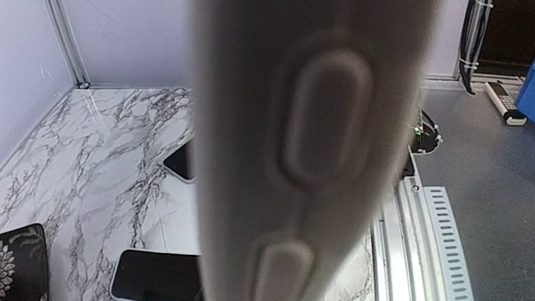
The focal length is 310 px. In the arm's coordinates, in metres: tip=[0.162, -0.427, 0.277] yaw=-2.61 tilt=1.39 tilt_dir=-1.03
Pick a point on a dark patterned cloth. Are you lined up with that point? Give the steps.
Dark patterned cloth: at (10, 284)
Where the gripper would land if lowered straight down: below the image
Offset right in the image ≈ -0.361 m
Offset up in the image ≈ 0.058 m
Image right, in the arm's axes = (cos(yaw), sin(yaw)) = (cos(-2.61), sin(-2.61)) = (-0.862, -0.507)
Image up, in the arm's axes = (-sin(yaw), cos(yaw)) = (0.507, -0.862)
Move = offset right * image right + offset up * image up = -0.361 * (-0.862, -0.507) + 0.058 * (0.507, -0.862) = (0.341, 0.133) m
New position = tip + move = (0.162, -0.427) + (0.341, 0.133) = (0.503, -0.294) m
Length of the move = sqrt(0.341^2 + 0.133^2) = 0.366 m
Lined up (within 0.02 m)? 0.366 >= 0.02, so no
